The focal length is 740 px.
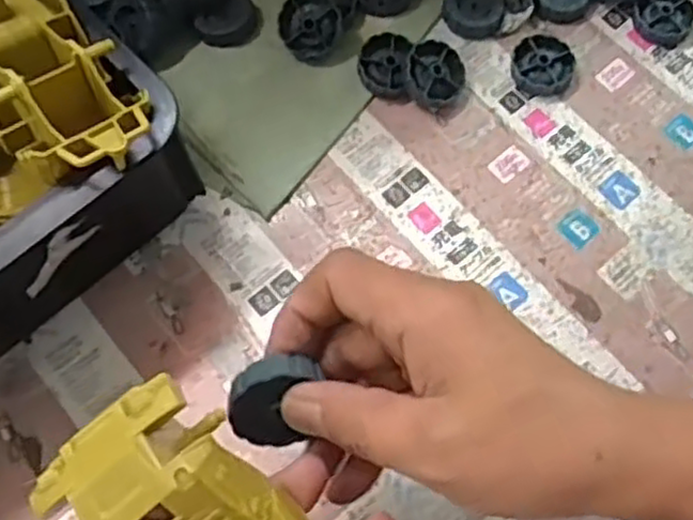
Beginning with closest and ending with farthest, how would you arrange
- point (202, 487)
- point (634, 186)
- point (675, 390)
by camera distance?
point (202, 487) → point (675, 390) → point (634, 186)

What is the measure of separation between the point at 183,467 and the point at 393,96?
271 millimetres

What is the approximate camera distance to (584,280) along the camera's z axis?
405mm

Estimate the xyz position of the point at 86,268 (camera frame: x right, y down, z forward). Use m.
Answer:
(-0.137, 0.003, 0.416)

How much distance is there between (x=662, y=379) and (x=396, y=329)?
199mm

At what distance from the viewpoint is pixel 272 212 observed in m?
0.428

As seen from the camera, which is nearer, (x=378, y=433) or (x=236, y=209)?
(x=378, y=433)

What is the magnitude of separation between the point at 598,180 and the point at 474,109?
0.283 ft

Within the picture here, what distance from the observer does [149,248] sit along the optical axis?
1.405 feet

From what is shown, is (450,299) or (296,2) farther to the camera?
(296,2)

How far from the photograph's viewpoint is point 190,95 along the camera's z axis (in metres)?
0.454

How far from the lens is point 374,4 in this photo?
0.466 m

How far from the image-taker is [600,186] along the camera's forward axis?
0.424m

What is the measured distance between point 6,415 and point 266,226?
16.0 cm

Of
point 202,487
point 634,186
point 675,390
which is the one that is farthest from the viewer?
point 634,186

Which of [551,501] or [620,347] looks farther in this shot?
[620,347]

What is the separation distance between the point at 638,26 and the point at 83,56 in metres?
0.329

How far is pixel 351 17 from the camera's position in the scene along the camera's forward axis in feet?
1.520

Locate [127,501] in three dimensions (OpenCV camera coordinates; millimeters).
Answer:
(-65, 72, 238)

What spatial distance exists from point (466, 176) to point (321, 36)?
0.124m

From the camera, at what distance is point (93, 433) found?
25.4cm

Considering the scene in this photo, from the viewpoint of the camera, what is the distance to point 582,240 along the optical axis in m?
0.414

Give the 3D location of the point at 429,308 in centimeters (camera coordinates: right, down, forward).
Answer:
(2.9, 1.6, 25.4)
